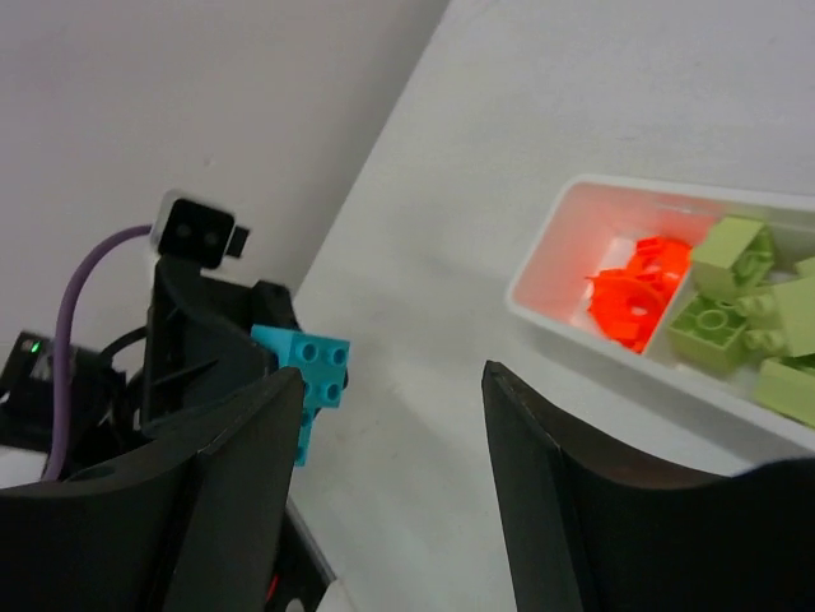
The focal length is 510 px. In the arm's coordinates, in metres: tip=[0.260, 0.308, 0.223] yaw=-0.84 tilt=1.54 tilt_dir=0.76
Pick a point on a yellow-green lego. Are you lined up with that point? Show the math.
Yellow-green lego: pixel (734, 258)
Where the gripper would land if lowered vertically: (672, 507)
Error right in the image ≈ 0.082 m
Error up in the image ≈ 0.084 m
Image right, in the arm's axes = (cos(yaw), sin(yaw)) = (cos(-0.84), sin(-0.84)) = (0.667, -0.745)
Image up, in the arm's axes = (-sin(yaw), cos(yaw)) = (0.745, 0.667)
Move = error right · image right + error up · image up = 0.082 · (0.667, -0.745) + 0.084 · (0.745, 0.667) = (0.117, -0.005) m
Goal = tip + move = (0.260, 0.308) + (0.117, -0.005) = (0.377, 0.303) m
Length of the move = √(0.117² + (-0.005)²) = 0.117 m
Lined up (within 0.02 m)? 0.117 ≥ 0.02, so no
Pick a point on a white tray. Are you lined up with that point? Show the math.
White tray: pixel (601, 216)
Where the gripper would land if lowered vertically: (672, 507)
Error right in the image ≈ 0.026 m (measured parallel to the ground, though from here the point appears left of the landing spot)
Error up in the image ≈ 0.173 m
Image right, in the arm's axes = (cos(yaw), sin(yaw)) = (cos(-0.84), sin(-0.84)) = (0.667, -0.745)
Image up, in the arm's axes = (-sin(yaw), cos(yaw)) = (0.745, 0.667)
Move = error right · image right + error up · image up = 0.026 · (0.667, -0.745) + 0.173 · (0.745, 0.667) = (0.146, 0.096) m
Goal = tip + move = (0.260, 0.308) + (0.146, 0.096) = (0.406, 0.404) m
Length of the move = √(0.146² + 0.096²) = 0.175 m
Lined up (within 0.02 m)? 0.175 ≥ 0.02, so no
